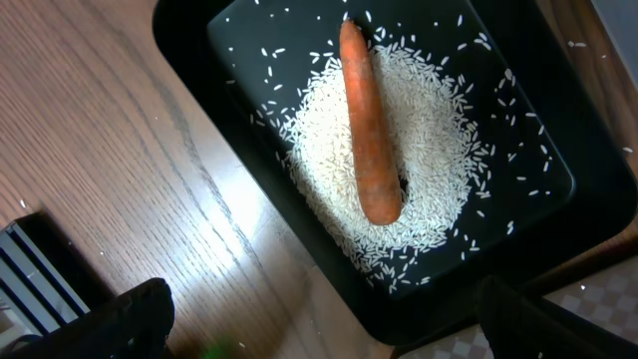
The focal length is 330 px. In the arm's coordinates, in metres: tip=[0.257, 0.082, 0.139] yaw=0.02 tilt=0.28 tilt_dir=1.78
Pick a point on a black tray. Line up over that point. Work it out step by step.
Black tray: at (592, 199)
Where the gripper would land: (331, 189)
Error right in the picture ≈ 0.176 m
Error up in the picture ≈ -0.002 m
Picture right, in the arm's axes = (cos(yaw), sin(yaw)) = (cos(0.02), sin(0.02)) = (1.000, 0.020)
Picture up, in the arm's axes = (-sin(yaw), cos(yaw)) = (-0.020, 1.000)
Move = error right × picture right + error up × picture up = 0.176 × (1.000, 0.020) + (-0.002) × (-0.020, 1.000) = (0.176, 0.002) m
Goal = tip + move = (0.257, 0.082) + (0.176, 0.002) = (0.433, 0.084) m
Length of the move = √(0.176² + 0.002²) = 0.176 m
Lined up already (within 0.02 m)? 0.176 ≥ 0.02, so no
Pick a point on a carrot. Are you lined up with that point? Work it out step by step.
Carrot: at (375, 169)
Where the gripper would land: (331, 189)
Error right in the picture ≈ 0.028 m
Error up in the picture ≈ 0.019 m
Picture right, in the arm's axes = (cos(yaw), sin(yaw)) = (cos(0.02), sin(0.02)) = (1.000, 0.020)
Picture up, in the arm's axes = (-sin(yaw), cos(yaw)) = (-0.020, 1.000)
Move = error right × picture right + error up × picture up = 0.028 × (1.000, 0.020) + 0.019 × (-0.020, 1.000) = (0.028, 0.020) m
Goal = tip + move = (0.257, 0.082) + (0.028, 0.020) = (0.285, 0.102) m
Length of the move = √(0.028² + 0.020²) = 0.034 m
Lined up (within 0.02 m)? 0.034 ≥ 0.02, so no
